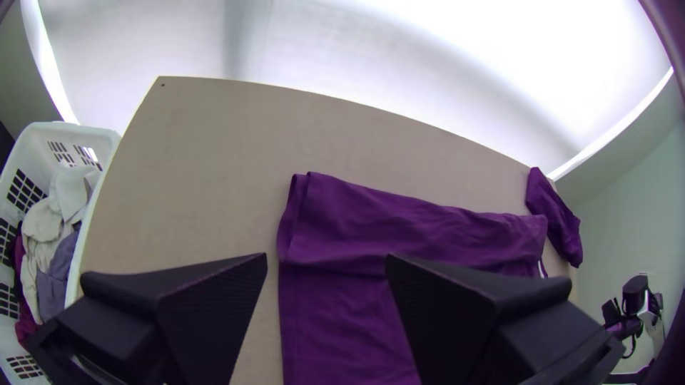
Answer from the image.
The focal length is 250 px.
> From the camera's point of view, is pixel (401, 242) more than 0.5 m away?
no
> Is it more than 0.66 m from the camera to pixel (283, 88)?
no
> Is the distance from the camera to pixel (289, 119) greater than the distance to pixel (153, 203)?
yes
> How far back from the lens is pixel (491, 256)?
0.353 m
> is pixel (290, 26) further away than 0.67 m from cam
no
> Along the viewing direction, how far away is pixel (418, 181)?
0.388 m
